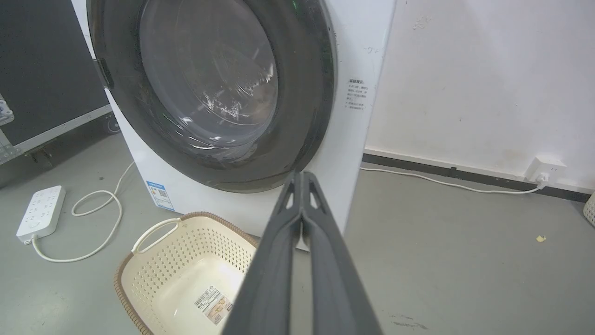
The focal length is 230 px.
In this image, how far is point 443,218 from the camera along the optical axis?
0.771 m

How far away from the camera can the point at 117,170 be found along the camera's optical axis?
3.159ft

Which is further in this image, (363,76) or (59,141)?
(59,141)

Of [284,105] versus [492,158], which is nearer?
[284,105]

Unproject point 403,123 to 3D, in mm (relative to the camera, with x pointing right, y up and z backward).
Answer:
(419, 167, -884)

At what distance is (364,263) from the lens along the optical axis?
2.087ft

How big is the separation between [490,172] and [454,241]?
1.263 feet

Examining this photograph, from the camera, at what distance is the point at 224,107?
49.8 centimetres

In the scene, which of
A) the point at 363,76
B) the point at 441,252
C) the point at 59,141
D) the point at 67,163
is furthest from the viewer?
the point at 59,141

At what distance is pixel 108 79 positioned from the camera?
0.456 meters

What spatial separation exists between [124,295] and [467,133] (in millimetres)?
1111

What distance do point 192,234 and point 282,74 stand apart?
47.2 cm

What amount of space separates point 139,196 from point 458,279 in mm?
1066

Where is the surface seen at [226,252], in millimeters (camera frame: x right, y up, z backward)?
(-185, -230, -600)

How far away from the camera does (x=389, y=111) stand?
88.0cm

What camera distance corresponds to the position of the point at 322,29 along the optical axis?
0.281 meters

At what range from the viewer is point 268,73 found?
41.6cm

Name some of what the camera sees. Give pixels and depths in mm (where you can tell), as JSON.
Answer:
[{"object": "white washing machine", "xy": [346, 139], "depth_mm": 399}, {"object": "cream perforated basket", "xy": [139, 246]}]
